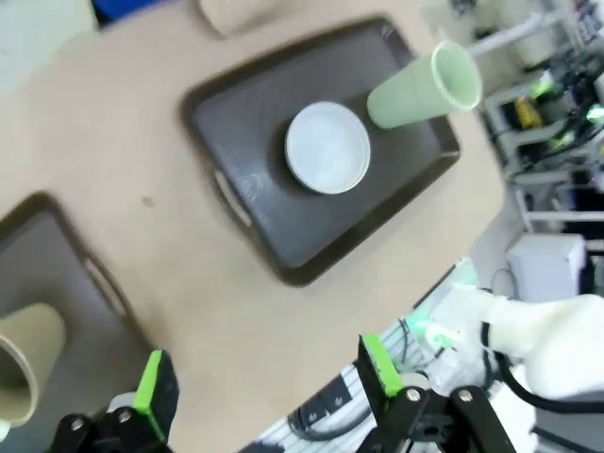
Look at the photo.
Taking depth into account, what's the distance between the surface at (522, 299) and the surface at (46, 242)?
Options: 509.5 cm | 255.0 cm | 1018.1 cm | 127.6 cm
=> 255.0 cm
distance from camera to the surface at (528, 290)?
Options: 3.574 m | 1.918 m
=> 1.918 m
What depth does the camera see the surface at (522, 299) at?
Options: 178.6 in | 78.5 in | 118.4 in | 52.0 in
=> 78.5 in
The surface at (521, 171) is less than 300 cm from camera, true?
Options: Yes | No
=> Yes
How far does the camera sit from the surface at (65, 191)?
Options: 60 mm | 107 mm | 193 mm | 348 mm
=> 348 mm
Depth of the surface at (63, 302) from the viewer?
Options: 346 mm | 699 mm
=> 346 mm
